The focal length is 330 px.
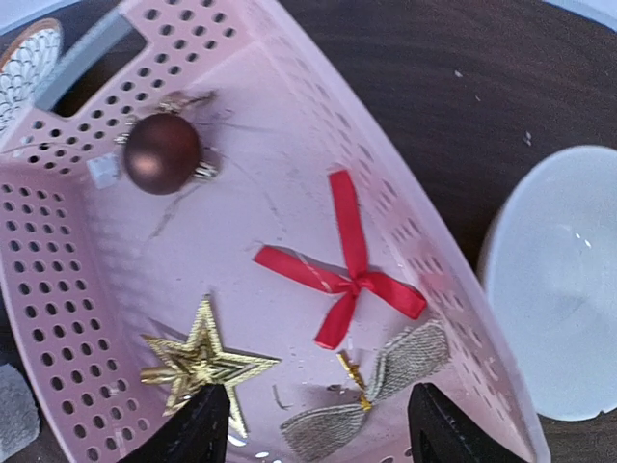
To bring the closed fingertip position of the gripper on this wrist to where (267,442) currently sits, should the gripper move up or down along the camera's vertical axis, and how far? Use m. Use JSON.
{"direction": "down", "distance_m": 0.078}

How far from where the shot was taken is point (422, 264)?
134 mm

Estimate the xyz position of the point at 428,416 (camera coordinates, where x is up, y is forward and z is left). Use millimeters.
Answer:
(-54, 80, -33)

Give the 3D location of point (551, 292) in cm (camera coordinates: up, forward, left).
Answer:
(-3.5, 14.5, -13.2)

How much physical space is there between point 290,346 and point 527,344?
0.435ft

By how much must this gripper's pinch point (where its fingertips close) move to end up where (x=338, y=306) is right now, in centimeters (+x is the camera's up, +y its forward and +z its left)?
(1.3, 8.0, -1.2)

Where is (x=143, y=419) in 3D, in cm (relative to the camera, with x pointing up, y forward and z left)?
(-12.3, 16.8, 11.0)

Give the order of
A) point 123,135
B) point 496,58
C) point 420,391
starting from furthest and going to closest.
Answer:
point 123,135, point 496,58, point 420,391

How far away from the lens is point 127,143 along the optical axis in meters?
0.163

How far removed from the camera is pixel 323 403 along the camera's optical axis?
0.170 m

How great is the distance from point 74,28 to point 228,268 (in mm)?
344

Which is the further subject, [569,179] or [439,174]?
[439,174]

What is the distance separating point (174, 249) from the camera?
0.197m

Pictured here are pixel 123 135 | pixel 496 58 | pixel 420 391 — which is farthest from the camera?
pixel 123 135

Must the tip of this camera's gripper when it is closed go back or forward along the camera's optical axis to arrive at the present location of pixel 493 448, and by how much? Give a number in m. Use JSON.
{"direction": "back", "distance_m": 0.038}

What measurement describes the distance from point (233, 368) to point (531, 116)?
0.796ft

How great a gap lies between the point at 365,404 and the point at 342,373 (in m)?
0.023

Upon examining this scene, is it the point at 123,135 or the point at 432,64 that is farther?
the point at 123,135

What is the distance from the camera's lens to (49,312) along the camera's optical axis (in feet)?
0.489

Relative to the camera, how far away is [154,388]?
18.6 cm

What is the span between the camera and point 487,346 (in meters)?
0.091

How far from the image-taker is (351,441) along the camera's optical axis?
16.1 centimetres

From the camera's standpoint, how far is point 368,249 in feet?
0.568

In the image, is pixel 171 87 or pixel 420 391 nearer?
pixel 420 391

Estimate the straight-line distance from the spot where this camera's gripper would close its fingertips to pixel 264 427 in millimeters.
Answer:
111

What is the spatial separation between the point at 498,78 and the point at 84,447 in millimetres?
330

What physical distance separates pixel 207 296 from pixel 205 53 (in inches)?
6.13
